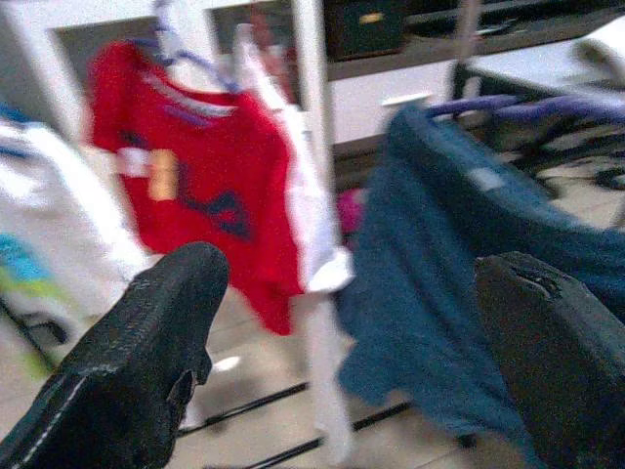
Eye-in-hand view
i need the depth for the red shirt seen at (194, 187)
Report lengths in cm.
52.8 centimetres
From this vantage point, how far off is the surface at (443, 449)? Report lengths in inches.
33.4 inches
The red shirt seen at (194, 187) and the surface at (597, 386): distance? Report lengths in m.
0.517 metres
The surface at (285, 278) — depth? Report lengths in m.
0.481 metres
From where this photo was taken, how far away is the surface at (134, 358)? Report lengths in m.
0.060 metres
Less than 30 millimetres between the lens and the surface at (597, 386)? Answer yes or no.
no
